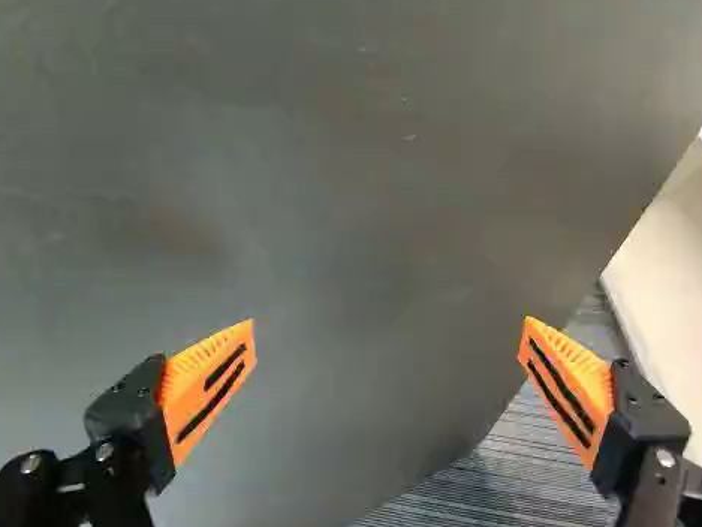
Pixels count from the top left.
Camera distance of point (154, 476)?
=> 4.8 inches
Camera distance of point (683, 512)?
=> 3.7 inches
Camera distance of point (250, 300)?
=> 9.0 inches
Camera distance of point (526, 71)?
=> 7.6 inches
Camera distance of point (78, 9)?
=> 4.4 inches
